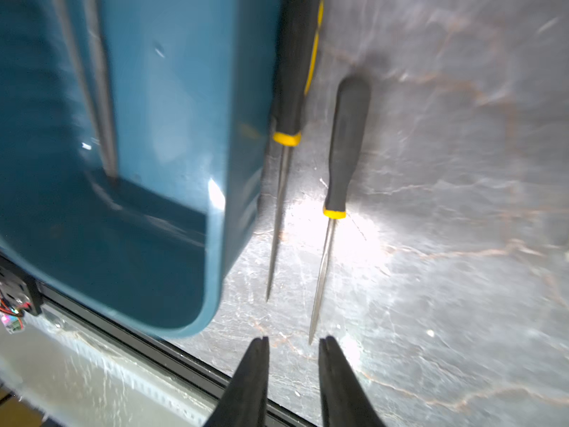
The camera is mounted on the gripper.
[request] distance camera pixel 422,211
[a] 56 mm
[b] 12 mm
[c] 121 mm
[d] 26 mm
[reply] [c]
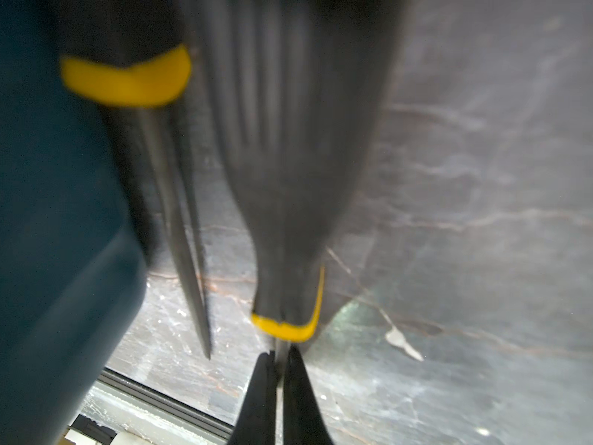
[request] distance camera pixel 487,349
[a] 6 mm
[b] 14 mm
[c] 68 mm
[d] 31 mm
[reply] [c]
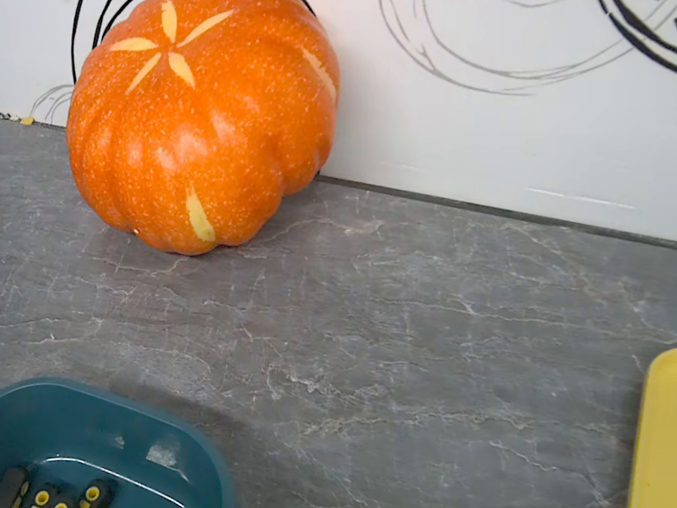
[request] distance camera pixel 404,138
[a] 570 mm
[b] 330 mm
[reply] [a]
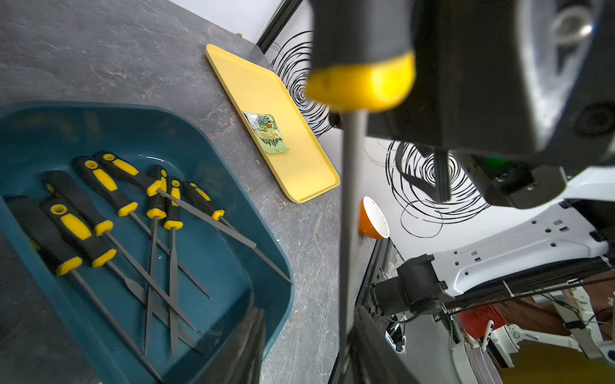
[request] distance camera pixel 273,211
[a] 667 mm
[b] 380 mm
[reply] [b]
